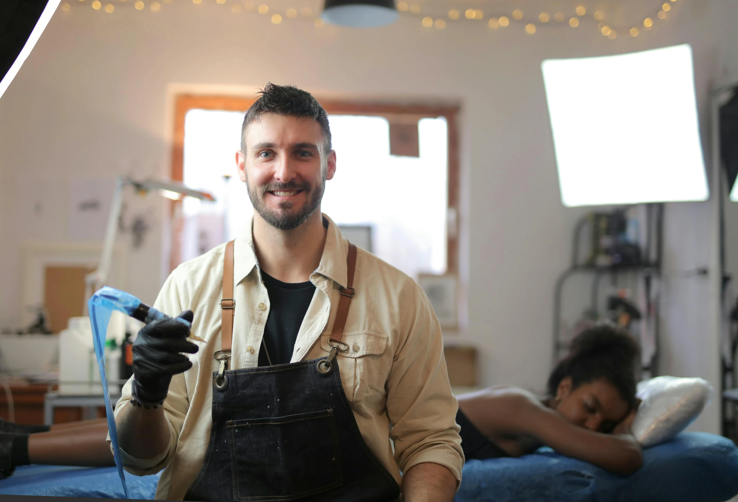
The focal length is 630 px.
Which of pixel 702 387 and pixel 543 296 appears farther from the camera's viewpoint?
pixel 543 296

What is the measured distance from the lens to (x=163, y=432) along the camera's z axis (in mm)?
1280

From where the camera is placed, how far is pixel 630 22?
420 centimetres

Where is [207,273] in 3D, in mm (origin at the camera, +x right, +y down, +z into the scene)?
(-385, 53, 1495)

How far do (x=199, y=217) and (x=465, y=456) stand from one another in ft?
8.54

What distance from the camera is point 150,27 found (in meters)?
4.04

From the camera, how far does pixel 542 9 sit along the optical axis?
431 cm

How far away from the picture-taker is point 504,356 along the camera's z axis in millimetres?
4238

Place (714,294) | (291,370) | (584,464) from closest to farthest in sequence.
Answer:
(291,370) → (584,464) → (714,294)

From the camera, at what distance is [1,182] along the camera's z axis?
3.95 meters

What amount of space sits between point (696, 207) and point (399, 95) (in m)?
1.97

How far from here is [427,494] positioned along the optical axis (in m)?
1.31

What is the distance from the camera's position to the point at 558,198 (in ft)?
14.0

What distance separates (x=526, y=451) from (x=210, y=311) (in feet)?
4.61

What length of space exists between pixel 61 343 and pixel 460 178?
273 cm

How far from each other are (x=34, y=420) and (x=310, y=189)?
2.70 metres

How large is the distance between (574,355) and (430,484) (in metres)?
1.40

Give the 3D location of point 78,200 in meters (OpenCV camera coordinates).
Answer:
(-1.86, -0.32, 4.02)

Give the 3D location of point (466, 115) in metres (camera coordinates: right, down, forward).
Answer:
(0.66, -0.92, 4.26)

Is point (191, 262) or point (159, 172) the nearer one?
point (191, 262)

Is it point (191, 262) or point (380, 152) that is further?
point (380, 152)

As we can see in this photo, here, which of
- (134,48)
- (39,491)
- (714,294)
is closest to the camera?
(39,491)

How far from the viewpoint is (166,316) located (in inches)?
44.3
